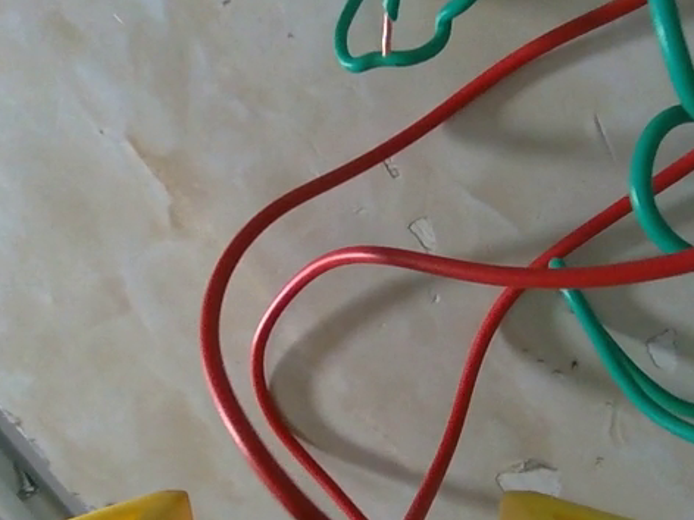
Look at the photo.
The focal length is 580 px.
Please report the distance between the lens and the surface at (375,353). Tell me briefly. Roughly 13.2 centimeters from the viewpoint.
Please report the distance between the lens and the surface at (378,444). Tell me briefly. Roughly 13.4 centimeters from the viewpoint.
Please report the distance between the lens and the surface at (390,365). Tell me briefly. Roughly 13.1 centimeters from the viewpoint.
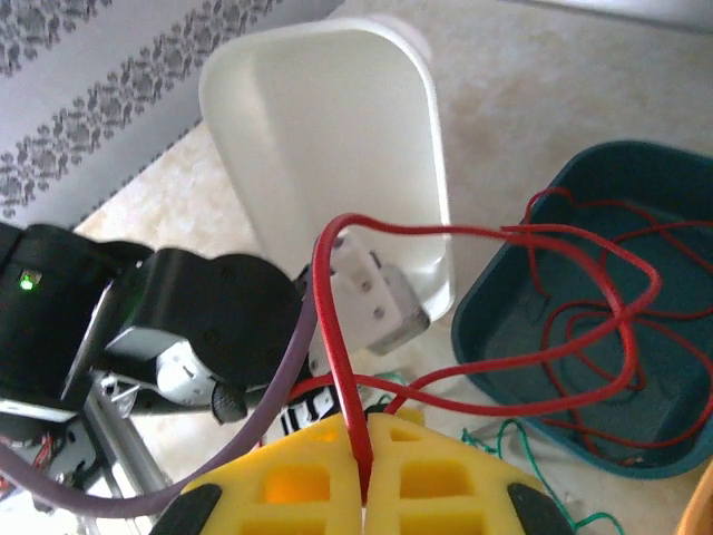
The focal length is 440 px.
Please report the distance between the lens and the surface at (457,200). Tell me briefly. Roughly 45.0 centimeters from the viewpoint.
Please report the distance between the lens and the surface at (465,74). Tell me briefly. Roughly 55.2 centimeters from the viewpoint.
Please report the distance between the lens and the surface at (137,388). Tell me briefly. Roughly 21.1 centimeters from the viewpoint.
